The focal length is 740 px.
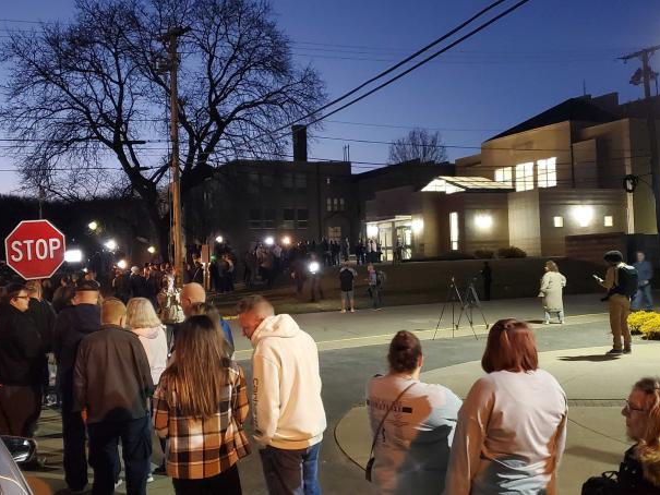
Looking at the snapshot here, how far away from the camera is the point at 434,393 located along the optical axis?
4060 mm

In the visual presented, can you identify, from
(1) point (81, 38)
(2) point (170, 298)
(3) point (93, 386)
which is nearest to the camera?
(3) point (93, 386)

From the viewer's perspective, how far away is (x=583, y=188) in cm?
4442

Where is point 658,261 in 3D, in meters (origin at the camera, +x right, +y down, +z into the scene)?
(17.81, 0.74, 40.25)

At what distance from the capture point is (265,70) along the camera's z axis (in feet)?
115

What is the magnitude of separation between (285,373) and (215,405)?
502mm

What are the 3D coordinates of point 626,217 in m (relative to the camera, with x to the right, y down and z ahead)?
(17.71, -1.79, 44.28)

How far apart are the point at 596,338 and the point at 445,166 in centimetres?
5367

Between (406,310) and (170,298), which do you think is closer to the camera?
(170,298)

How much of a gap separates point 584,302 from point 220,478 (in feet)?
79.4

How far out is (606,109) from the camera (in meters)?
54.6

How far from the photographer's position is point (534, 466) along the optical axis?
3720mm

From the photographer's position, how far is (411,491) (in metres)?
4.00

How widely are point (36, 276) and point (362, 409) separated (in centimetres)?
521

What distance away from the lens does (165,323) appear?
9700 millimetres

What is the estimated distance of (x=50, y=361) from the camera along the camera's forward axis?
13798 mm

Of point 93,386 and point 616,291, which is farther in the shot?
point 616,291

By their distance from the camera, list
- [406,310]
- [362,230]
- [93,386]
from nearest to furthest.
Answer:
[93,386] < [406,310] < [362,230]

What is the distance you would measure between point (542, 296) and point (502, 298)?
38.7 ft

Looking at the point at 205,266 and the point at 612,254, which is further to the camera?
the point at 205,266

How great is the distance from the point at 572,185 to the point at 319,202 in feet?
94.7

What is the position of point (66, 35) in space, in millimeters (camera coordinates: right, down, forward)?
(-11764, -9454, 32834)

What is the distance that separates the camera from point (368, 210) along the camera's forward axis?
170ft
